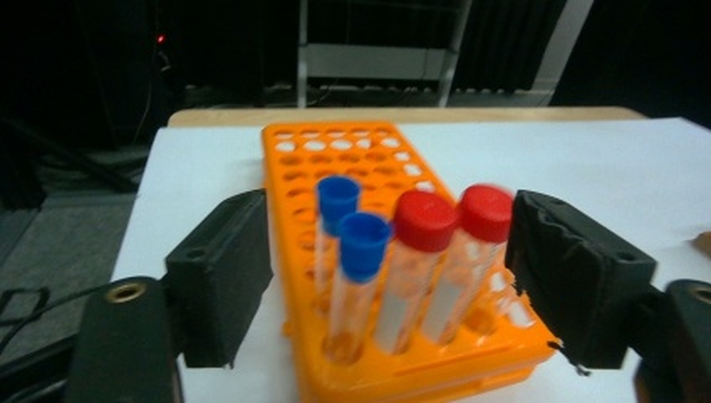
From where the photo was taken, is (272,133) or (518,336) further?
(272,133)

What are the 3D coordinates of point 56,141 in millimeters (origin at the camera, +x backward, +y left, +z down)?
(-1160, 963, -194)

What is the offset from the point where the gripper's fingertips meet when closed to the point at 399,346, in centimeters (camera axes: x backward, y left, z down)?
(-4.1, -0.9, 5.4)

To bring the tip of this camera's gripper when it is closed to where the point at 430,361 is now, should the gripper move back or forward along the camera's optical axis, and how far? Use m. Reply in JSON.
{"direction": "forward", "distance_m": 0.045}

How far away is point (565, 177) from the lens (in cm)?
40.5

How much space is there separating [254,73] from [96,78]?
2.033ft

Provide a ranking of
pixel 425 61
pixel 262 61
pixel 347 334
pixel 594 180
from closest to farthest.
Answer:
pixel 347 334 < pixel 594 180 < pixel 262 61 < pixel 425 61

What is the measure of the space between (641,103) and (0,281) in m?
1.974

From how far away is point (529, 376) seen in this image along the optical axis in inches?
7.64

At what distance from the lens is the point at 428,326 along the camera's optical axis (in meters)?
0.162

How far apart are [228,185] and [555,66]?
2.900 metres

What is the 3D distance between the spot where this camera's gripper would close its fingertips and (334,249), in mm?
36

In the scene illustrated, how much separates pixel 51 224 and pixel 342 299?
1.413m

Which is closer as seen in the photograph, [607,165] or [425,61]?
[607,165]

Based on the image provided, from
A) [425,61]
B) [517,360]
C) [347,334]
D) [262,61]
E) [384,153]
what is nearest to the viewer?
[347,334]

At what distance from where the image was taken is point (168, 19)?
1760mm

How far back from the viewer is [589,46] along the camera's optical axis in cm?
137.5

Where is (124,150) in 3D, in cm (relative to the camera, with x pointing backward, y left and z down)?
(-138.5, 88.4, -19.9)

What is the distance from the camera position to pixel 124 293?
67 mm

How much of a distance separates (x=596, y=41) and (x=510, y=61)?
1.151 metres

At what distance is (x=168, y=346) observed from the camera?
5.3 cm

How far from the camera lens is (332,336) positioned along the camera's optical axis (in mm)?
148

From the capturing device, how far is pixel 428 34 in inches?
80.88

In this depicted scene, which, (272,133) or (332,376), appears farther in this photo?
(272,133)

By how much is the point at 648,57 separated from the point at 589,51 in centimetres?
24.8

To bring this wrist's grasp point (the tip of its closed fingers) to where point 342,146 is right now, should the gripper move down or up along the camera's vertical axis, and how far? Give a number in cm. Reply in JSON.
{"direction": "up", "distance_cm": 5.5}

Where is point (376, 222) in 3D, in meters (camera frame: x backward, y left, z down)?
(-0.117, -0.007, 0.006)
